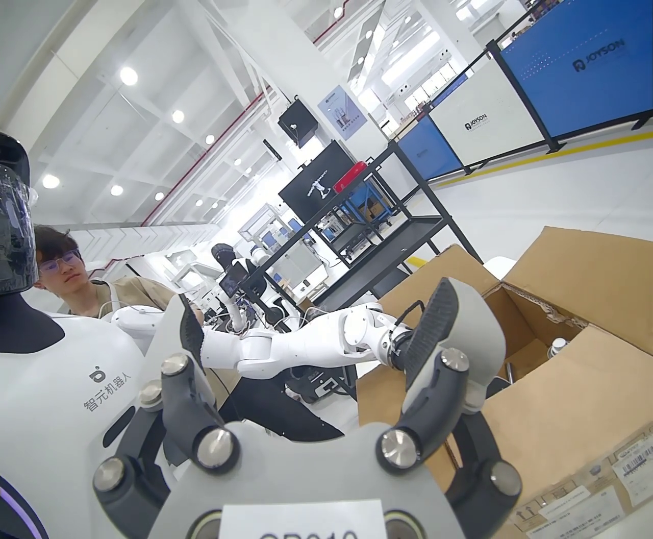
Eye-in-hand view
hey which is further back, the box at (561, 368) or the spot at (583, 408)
the box at (561, 368)
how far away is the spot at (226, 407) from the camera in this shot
35.5 in
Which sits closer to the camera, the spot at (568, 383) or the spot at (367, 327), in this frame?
the spot at (568, 383)
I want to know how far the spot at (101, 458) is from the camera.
11.2 in
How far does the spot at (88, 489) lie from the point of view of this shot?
10.2 in
